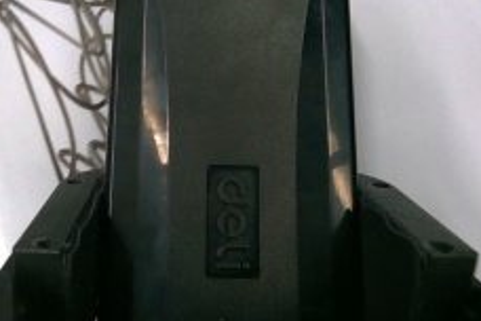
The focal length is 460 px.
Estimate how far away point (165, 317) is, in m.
0.074
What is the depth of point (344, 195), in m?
0.078
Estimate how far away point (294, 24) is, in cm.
8.3
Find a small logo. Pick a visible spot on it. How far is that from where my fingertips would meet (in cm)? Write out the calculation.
Where the fingertips would meet: at (210, 195), depth ≈ 11.2 cm
Small logo: at (233, 180), depth ≈ 7.8 cm
Ahead = object depth − fingertip depth = 7.8 − 11.2 = -3.4 cm
Right of the fingertips ≈ 0.1 cm
Down from the fingertips ≈ -0.5 cm
Straight-line distance = √(ahead² + right² + down²) = √((-3.4)² + 0.1² + (-0.5)²) = 3.4 cm
